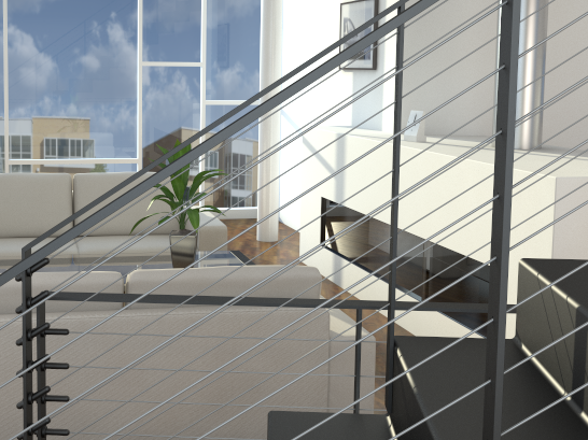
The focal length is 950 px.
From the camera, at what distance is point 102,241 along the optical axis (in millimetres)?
5194

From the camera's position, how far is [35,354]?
2812 millimetres

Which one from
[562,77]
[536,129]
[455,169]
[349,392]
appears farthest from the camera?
[562,77]

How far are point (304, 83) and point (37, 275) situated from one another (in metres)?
2.06

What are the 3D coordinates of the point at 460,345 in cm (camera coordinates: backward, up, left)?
(-192, -24, -32)

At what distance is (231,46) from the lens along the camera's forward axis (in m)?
7.39

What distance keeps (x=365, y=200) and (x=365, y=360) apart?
1.89 metres

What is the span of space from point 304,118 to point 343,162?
5.49ft

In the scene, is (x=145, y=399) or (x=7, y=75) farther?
(x=7, y=75)

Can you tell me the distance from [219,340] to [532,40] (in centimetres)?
222

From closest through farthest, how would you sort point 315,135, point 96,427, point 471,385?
point 471,385, point 96,427, point 315,135

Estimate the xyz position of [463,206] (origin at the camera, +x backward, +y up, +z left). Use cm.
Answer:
(-393, 6, -68)

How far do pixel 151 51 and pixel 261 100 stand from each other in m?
1.23

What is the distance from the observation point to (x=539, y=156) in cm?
407

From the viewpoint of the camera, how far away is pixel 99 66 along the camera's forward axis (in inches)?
280

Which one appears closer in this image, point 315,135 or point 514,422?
point 514,422

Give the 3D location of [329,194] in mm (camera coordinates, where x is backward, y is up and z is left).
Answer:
(-5459, 148, -195)

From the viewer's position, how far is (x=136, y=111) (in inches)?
285

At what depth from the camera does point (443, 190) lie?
4.10m

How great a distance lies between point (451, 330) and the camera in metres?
4.07

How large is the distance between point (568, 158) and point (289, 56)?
3486 mm

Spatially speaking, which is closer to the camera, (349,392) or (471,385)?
(471,385)

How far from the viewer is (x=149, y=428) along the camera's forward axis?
2953 millimetres
